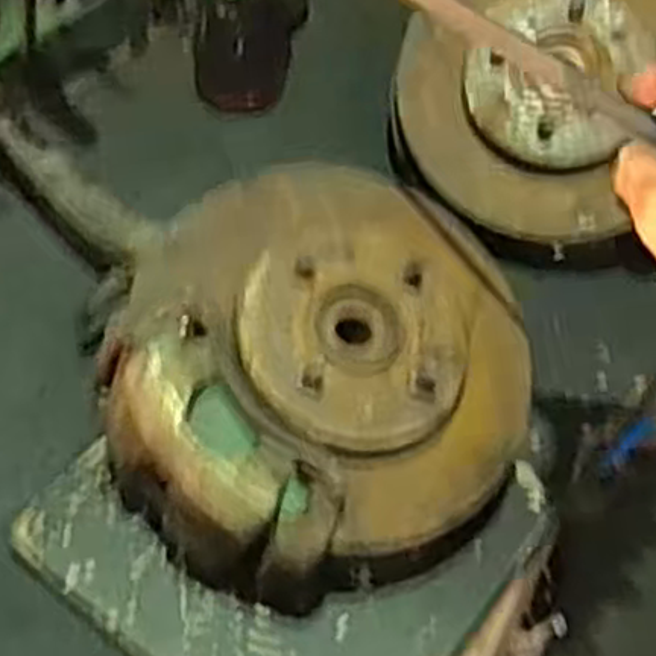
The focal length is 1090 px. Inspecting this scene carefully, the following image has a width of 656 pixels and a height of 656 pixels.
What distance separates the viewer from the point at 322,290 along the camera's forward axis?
26.77 inches

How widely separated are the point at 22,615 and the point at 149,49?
0.55m

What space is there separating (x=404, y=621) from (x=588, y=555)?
97.2cm

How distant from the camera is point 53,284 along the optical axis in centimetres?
86.9

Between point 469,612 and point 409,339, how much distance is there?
7.29 inches

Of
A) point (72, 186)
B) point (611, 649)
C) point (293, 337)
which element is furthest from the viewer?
point (611, 649)

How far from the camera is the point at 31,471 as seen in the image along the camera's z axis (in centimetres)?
77.7

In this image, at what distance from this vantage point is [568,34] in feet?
2.80

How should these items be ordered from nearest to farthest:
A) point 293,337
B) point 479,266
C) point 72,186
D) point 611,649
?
point 293,337
point 479,266
point 72,186
point 611,649

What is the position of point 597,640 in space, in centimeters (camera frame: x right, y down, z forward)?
(39.1, 45.2, 160.2)

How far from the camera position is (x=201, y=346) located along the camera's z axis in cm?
64.2

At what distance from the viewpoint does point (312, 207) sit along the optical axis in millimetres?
723

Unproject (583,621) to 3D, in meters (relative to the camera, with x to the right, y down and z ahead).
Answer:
(0.375, 0.429, 1.616)

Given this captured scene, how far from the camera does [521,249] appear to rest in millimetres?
906

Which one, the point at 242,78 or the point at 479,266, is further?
the point at 242,78

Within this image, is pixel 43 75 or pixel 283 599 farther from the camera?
pixel 43 75

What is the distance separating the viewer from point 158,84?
1016mm

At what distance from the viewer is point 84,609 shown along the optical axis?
69.8 centimetres

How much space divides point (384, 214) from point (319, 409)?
0.510ft

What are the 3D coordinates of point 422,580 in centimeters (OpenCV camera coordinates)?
(6.3, 16.7, 73.0)

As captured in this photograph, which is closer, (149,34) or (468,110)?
(468,110)

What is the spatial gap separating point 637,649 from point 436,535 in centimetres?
103.8

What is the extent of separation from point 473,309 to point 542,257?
7.86 inches
